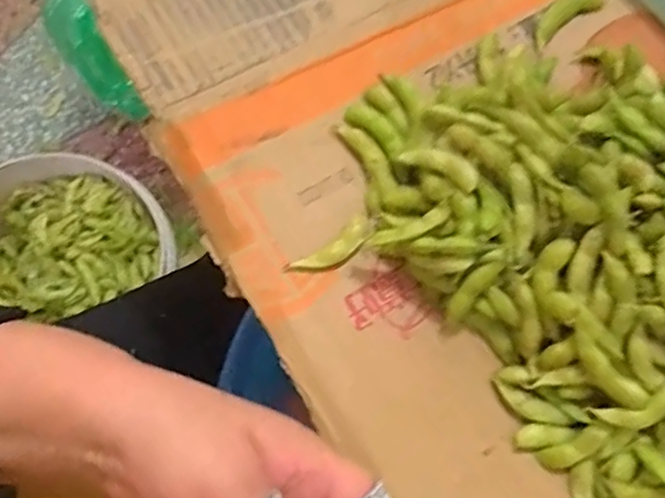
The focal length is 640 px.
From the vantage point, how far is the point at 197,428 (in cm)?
25.1

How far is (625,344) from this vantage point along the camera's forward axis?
0.959ft

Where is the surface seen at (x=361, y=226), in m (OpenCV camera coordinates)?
(0.015, -0.012, 0.332)

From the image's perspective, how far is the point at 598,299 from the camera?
0.29 meters

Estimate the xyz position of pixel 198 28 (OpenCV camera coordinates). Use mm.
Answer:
(-77, -127, 367)

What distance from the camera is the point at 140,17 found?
369 mm

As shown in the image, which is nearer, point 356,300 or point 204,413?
point 204,413

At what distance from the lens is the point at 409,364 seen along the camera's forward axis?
1.050 feet

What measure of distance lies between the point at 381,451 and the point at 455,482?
1.49 inches

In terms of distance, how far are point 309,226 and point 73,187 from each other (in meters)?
0.60

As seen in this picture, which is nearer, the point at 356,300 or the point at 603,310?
the point at 603,310

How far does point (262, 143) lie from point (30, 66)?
107.5 cm

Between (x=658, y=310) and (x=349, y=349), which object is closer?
(x=658, y=310)

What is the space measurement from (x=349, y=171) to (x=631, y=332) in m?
0.16

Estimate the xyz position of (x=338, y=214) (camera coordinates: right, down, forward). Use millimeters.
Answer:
(3, -19, 341)

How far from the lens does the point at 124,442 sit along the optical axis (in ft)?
0.81

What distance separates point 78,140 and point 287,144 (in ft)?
3.15

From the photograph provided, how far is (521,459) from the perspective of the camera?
12.06 inches

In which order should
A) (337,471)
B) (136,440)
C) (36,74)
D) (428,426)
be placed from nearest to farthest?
(136,440) < (337,471) < (428,426) < (36,74)

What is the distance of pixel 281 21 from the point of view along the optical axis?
37.1cm

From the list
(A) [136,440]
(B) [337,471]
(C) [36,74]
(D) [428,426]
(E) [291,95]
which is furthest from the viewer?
(C) [36,74]

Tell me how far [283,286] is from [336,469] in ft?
0.32

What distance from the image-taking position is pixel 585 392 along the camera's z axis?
30.1 cm
